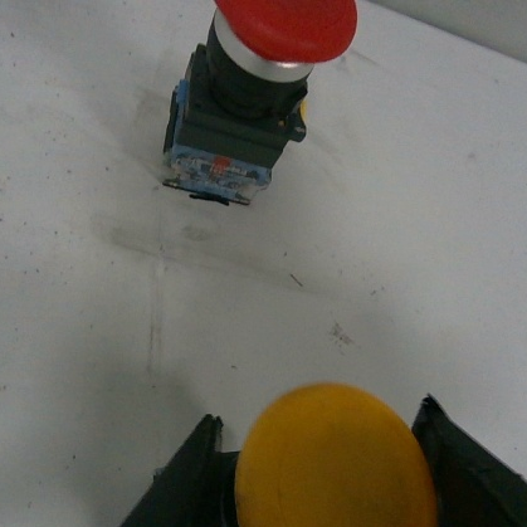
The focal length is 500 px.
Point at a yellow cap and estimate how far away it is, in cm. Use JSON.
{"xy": [336, 496], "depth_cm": 7.7}
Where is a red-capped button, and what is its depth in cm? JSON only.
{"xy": [283, 30], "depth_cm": 11.5}
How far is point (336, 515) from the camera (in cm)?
7.6
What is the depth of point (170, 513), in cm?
7.1
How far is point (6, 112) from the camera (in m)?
0.163
